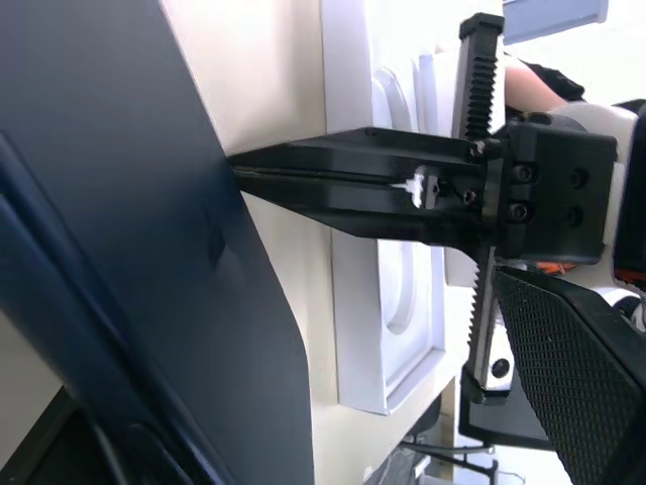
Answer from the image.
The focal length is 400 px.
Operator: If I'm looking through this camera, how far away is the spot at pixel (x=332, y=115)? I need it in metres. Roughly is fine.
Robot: 0.17 metres
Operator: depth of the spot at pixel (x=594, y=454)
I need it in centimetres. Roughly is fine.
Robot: 6 centimetres
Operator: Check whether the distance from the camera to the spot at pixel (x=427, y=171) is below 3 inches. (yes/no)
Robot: no
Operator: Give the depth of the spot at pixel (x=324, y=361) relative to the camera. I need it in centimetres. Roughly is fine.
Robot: 17 centimetres
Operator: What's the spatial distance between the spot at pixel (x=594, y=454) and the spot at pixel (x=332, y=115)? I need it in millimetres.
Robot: 142 millimetres
